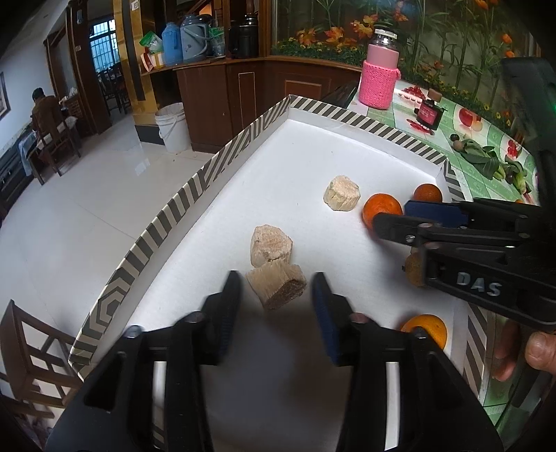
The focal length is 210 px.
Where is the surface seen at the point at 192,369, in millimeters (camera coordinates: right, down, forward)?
(-25, 43, 51)

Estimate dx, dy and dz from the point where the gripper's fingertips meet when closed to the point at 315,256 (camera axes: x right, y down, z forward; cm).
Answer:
(2.7, -1.5, 1.3)

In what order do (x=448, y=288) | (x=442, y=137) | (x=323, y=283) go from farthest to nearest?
(x=442, y=137), (x=323, y=283), (x=448, y=288)

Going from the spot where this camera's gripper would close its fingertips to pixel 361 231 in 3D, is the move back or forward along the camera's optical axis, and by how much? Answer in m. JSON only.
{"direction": "forward", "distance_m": 0.029}

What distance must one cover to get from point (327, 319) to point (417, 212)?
122mm

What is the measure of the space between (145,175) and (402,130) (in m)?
1.68

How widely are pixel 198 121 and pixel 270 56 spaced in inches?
27.02

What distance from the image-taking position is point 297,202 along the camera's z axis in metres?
0.17

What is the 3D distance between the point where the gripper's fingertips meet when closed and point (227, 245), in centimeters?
4.1

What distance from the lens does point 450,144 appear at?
31.3 centimetres

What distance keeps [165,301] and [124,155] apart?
87.66 inches

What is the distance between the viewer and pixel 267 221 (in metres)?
0.16

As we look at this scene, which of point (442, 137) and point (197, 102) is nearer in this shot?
point (442, 137)

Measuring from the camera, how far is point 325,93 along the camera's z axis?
1.07m

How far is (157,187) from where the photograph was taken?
4.352ft

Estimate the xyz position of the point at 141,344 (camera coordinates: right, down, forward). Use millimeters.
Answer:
(-48, 42, 57)

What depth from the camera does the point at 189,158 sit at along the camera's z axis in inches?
60.26

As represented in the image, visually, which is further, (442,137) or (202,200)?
(442,137)

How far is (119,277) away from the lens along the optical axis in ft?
0.29

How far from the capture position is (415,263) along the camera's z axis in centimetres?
12.5

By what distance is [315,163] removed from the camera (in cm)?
20.6

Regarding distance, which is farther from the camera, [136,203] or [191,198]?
[136,203]

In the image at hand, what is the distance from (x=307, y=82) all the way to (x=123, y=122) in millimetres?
2833

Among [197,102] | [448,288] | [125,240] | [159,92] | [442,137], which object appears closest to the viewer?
[448,288]

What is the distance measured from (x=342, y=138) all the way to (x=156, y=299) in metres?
0.26

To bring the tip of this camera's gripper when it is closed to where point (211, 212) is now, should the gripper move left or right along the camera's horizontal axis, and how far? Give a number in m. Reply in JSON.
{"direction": "left", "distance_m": 0.048}

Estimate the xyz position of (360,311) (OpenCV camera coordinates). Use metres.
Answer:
(0.053, 0.053, 0.120)
